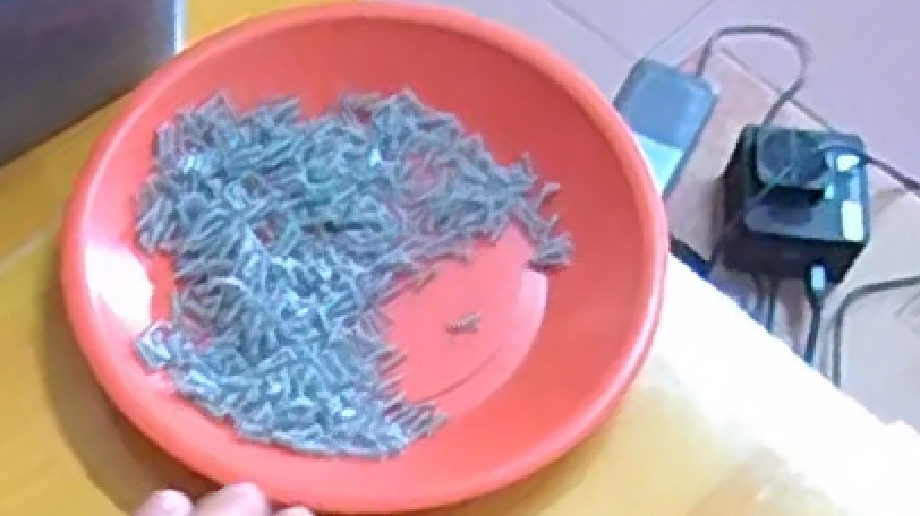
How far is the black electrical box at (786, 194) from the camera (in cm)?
75.2
